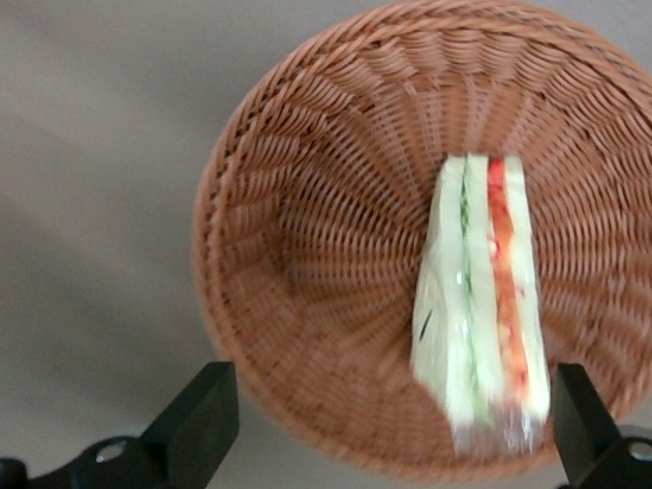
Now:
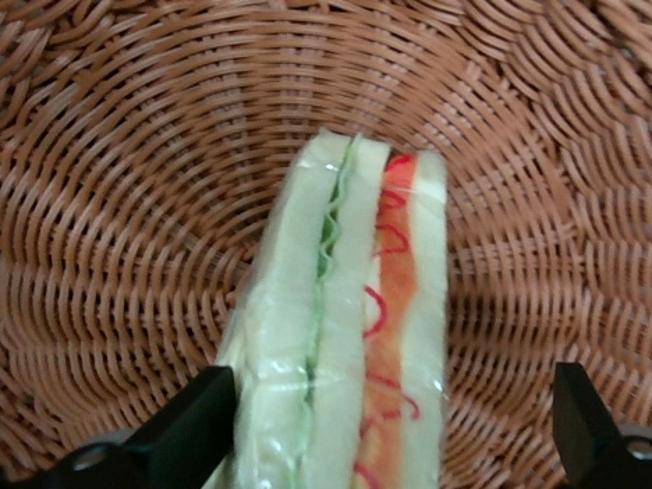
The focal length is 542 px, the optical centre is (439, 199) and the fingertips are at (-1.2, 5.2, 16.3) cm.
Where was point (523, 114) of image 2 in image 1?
[562, 118]
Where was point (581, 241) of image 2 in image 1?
[613, 183]
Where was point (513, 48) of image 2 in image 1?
[548, 85]
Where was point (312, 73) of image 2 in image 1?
[438, 125]
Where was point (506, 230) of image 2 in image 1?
[566, 187]
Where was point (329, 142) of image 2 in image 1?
[454, 162]
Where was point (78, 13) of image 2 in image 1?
[313, 124]
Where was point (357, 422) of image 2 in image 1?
[494, 299]
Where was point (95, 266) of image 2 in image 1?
[344, 256]
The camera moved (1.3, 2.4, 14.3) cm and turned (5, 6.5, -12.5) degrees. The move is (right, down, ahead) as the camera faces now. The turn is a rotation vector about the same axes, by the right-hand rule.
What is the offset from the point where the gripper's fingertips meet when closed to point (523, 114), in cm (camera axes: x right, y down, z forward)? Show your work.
Match in image 1: (562, 118)
Lens distortion: small
With the camera's turn undone = (562, 118) rotated by (-5, -6.5, 12.5) degrees = (508, 188)
Disparity in y = 188 - 114 = 74 px
Pixels from centre = 188 - 199 = -11 px
Depth = (focal length * move down - pixels from centre * move ahead) / disparity = (542 * 2.4 - (-11) * 14.3) / 74 = (1300.8 - (-157.3)) / 74 = 1458.1 / 74 = 19.7 cm
Right of the camera = (x - centre x) * depth / focal length = (523 - 439) * 19.7 / 542 = 3.1 cm
Down from the camera = (y - centre y) * depth / focal length = (114 - 199) * 19.7 / 542 = -3.1 cm
From the fingertips = (right, down, depth) - fingertips = (3.1, -3.1, 19.7) - (-1.2, 5.2, 16.3) = (4.3, -8.3, 3.4) cm
Between the fingers? no
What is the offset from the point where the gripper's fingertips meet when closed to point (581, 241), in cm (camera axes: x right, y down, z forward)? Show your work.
Match in image 1: (613, 183)
Lens distortion: small
With the camera's turn undone = (613, 183) rotated by (-5, -6.5, 12.5) degrees = (543, 260)
Disparity in x = 543 - 581 = -38 px
Pixels from centre = 543 - 439 = 104 px
Depth = (focal length * move right - pixels from centre * move ahead) / disparity = (542 * 1.3 - 104 * 14.3) / (-38) = (704.6 - 1487.2) / (-38) = -782.6 / (-38) = 20.6 cm
Right of the camera = (x - centre x) * depth / focal length = (581 - 439) * 20.6 / 542 = 5.4 cm
Down from the camera = (y - centre y) * depth / focal length = (241 - 199) * 20.6 / 542 = 1.6 cm
From the fingertips = (right, down, depth) - fingertips = (5.4, 1.6, 20.6) - (-1.2, 5.2, 16.3) = (6.6, -3.6, 4.3) cm
Between the fingers? no
